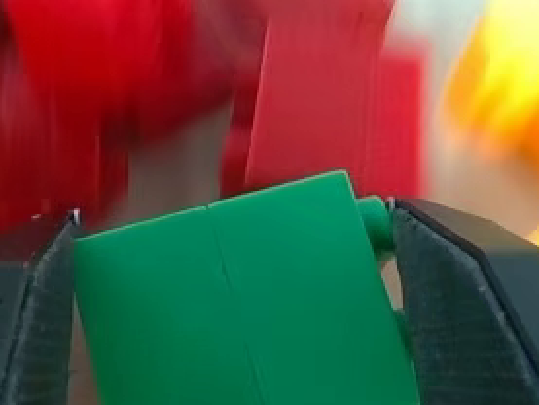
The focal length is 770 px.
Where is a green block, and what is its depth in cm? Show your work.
Location: (240, 330)
Edges: (92, 367), (387, 294)
Apparent size = √((387 − 92)² + (367 − 294)²) = 304 px
True size ≈ 3.9 cm
Depth = focal length × true size / apparent size = 770 × 3.9 / 304 = 9.9 cm
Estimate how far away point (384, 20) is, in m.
0.138
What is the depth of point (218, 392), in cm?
9.5
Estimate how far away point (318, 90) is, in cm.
13.0
